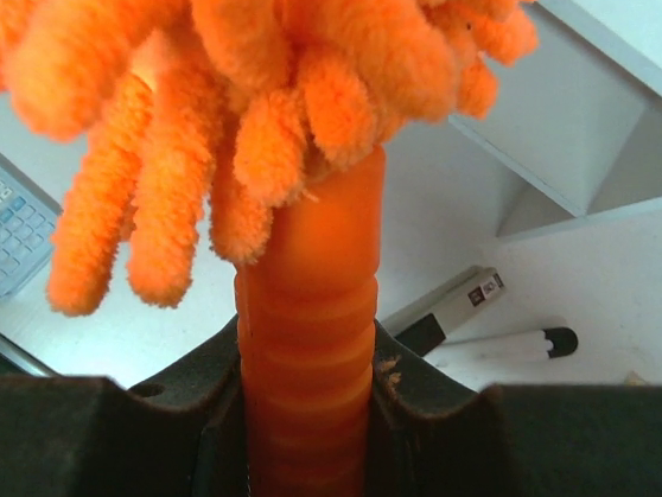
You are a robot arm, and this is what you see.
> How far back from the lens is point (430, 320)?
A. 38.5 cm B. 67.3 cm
A
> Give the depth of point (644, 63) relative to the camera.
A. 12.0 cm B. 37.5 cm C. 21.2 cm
C
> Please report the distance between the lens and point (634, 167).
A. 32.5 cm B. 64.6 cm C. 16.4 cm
A
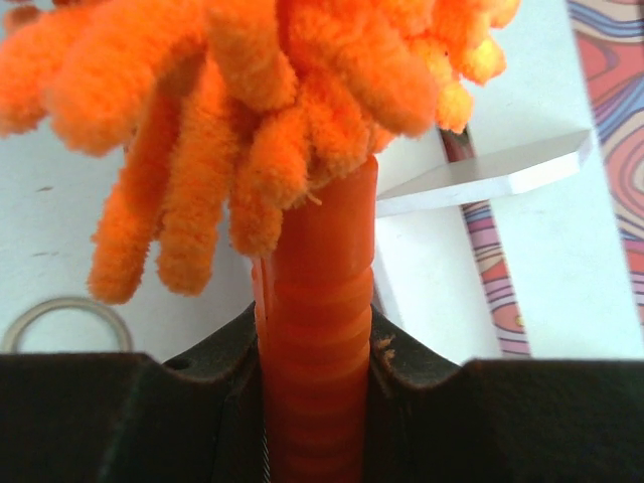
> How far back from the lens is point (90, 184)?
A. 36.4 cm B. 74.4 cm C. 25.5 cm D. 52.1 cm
A
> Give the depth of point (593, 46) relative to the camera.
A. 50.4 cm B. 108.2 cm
A
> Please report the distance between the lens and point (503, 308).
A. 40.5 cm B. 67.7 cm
B
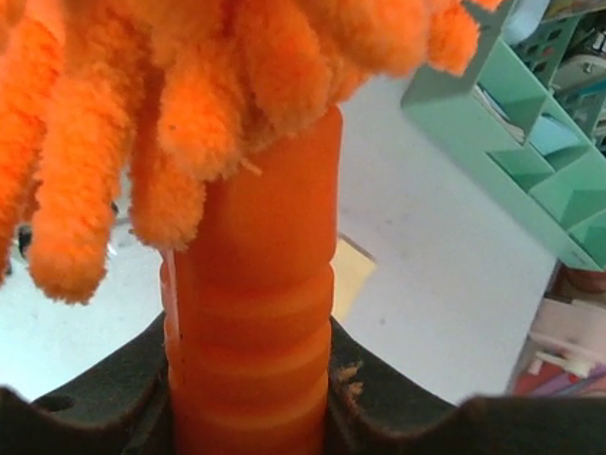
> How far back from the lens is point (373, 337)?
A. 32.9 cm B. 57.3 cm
B
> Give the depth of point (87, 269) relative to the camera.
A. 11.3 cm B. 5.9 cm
B
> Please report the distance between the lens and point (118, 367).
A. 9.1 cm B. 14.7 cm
A
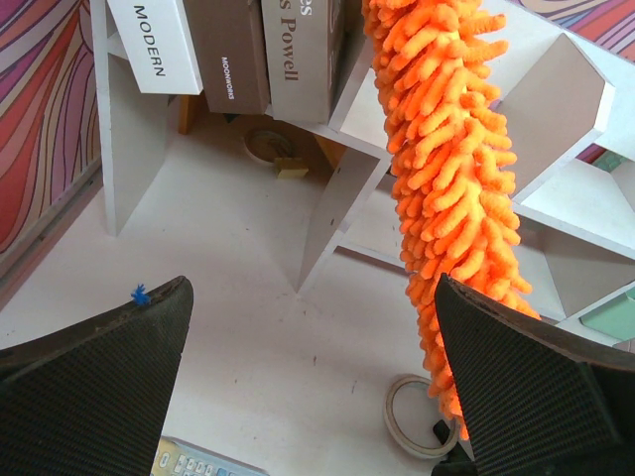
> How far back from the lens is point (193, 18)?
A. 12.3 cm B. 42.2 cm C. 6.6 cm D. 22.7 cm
D
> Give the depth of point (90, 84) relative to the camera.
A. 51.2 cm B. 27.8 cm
A
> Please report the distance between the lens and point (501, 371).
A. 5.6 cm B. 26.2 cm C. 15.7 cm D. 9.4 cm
D
